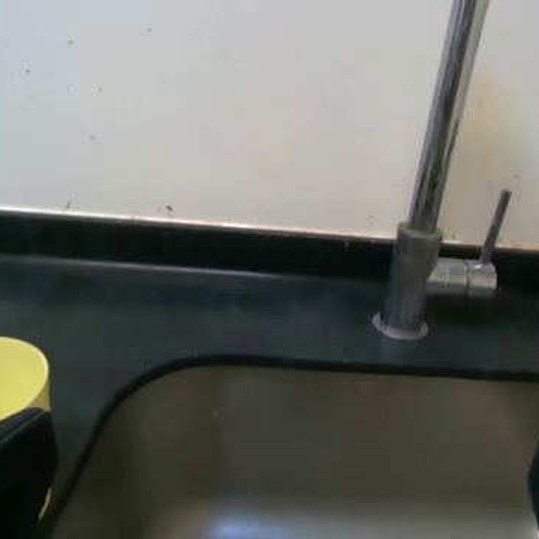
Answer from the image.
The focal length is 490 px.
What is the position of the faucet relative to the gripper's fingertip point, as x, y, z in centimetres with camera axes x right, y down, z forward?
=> (10.5, -3.4, 30.0)
